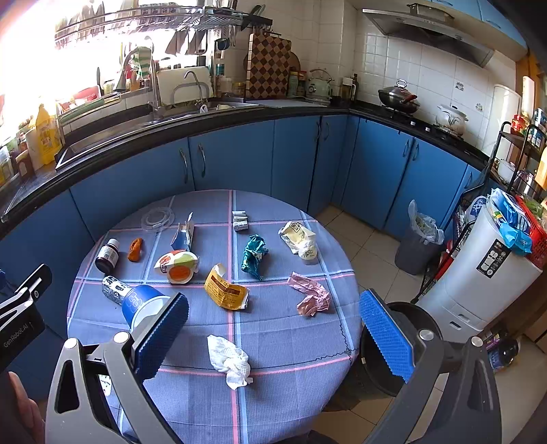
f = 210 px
camera to point (x=380, y=268) distance pls
I need it in inches. No need to be exact. Digits only. 45
Point (x=184, y=261) — depth? I need it in inches. No need to be exact. Digits only. 13
When you look at this picture and think about how far things are from the camera, which would you say is nearer, point (x=187, y=237) or point (x=319, y=120)? point (x=187, y=237)
Is point (x=291, y=65) or point (x=116, y=269) the nearer one? point (x=116, y=269)
